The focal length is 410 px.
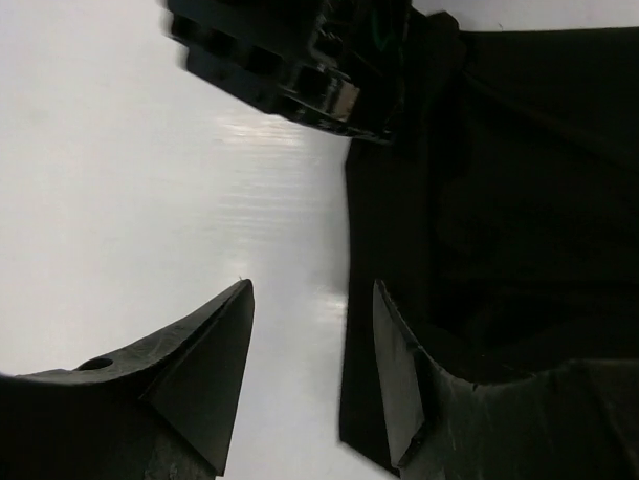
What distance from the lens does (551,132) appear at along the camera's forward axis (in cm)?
18.0

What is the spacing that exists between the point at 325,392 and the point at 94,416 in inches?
7.39

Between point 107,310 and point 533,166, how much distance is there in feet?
0.81

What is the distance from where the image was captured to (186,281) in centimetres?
23.6

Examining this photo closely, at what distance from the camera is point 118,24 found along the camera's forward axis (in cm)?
22.4

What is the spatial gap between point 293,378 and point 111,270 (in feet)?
0.41

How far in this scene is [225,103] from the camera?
0.711 feet

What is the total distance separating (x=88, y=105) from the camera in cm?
23.5

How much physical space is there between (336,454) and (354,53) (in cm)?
20.5

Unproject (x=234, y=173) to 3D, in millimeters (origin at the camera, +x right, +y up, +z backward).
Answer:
(-46, 36, -221)

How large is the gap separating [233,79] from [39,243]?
0.21 metres

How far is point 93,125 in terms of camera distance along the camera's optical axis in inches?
9.30

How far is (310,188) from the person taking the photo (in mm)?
213

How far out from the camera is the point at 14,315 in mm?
268

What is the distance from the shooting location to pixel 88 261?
0.25 meters

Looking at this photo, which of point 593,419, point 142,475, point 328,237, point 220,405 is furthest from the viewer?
point 328,237

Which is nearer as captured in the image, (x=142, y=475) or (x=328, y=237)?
(x=142, y=475)

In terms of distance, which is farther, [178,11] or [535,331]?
[535,331]

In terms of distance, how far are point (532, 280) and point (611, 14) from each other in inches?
4.68

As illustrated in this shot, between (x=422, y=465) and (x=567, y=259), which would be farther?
(x=567, y=259)

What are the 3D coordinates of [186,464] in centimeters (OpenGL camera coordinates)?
(-2.7, -4.5, -8.2)

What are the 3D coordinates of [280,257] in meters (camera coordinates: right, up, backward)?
(-0.021, -0.009, -0.221)

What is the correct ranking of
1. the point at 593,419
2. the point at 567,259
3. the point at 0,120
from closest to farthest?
the point at 593,419, the point at 567,259, the point at 0,120
